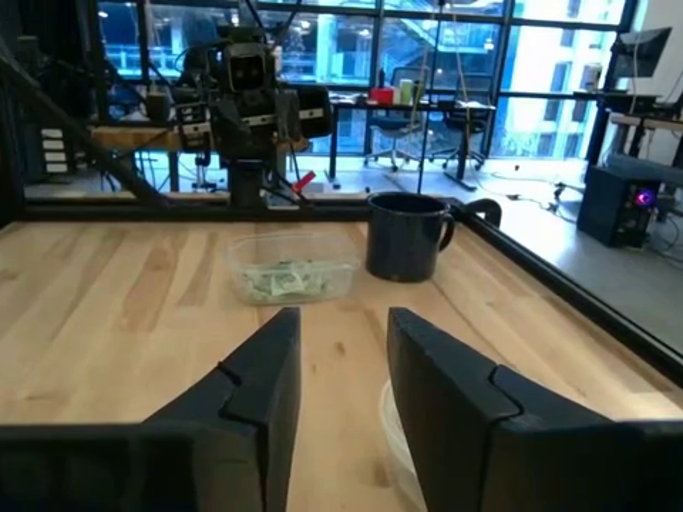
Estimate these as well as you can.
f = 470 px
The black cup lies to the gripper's right.
